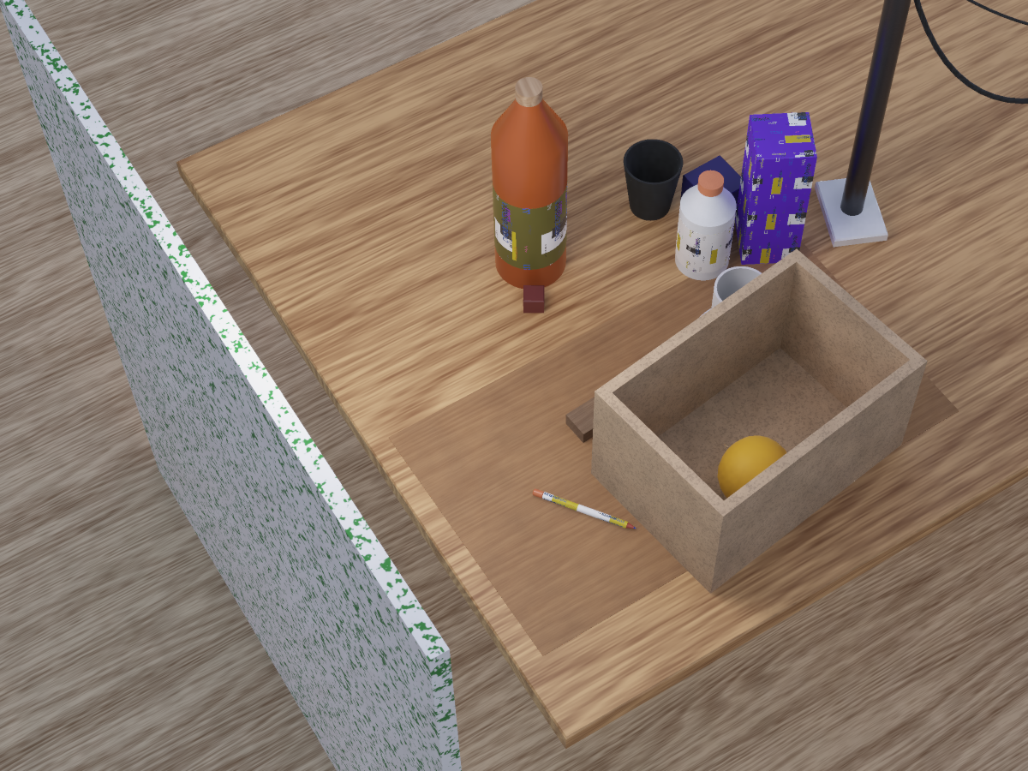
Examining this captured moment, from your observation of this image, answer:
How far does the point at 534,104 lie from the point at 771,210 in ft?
1.115

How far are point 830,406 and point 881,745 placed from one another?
69.2cm

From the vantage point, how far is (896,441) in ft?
6.746

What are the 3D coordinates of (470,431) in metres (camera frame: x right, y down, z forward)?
(-0.050, 0.053, 2.096)

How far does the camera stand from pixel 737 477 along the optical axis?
1.973 meters

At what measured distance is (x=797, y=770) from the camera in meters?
2.549

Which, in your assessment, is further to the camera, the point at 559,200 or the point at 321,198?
the point at 321,198

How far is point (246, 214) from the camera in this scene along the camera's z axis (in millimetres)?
2283

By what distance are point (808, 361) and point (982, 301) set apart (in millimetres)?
248

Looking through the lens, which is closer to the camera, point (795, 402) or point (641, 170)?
point (795, 402)

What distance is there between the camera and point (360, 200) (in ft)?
7.523

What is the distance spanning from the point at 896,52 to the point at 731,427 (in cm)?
46.3

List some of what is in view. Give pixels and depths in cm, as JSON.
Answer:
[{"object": "cup", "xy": [652, 177], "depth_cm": 227.7}, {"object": "bottle", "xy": [705, 228], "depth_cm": 213.0}]

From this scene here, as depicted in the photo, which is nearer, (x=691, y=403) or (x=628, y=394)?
(x=628, y=394)

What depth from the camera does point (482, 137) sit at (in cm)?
235.0

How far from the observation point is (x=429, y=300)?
86.75 inches

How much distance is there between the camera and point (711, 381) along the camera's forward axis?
208.1cm

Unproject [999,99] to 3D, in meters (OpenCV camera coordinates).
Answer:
(0.572, -0.337, 2.123)
